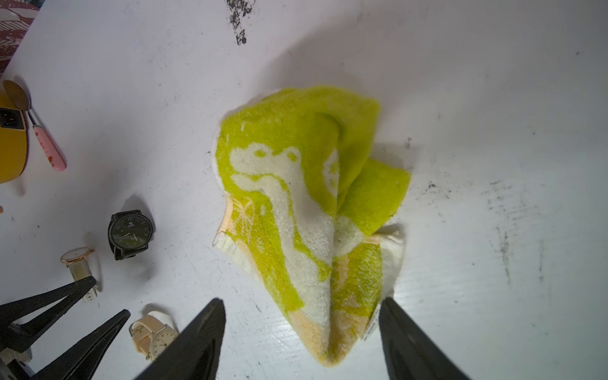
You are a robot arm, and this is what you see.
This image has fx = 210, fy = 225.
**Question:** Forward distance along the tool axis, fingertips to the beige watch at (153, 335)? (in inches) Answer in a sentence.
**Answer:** Projected onto the approach axis, the distance from the fingertips to the beige watch at (153, 335) comes to 3.5 inches.

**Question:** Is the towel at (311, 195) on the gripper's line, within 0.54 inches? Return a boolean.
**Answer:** False

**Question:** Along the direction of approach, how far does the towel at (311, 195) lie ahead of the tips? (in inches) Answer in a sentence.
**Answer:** The forward distance from the fingertips along the tool axis to the towel at (311, 195) is 1.7 inches.

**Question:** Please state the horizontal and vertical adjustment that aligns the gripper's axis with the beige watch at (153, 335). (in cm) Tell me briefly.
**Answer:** Shift 17.8 centimetres to the left and 17.2 centimetres down.

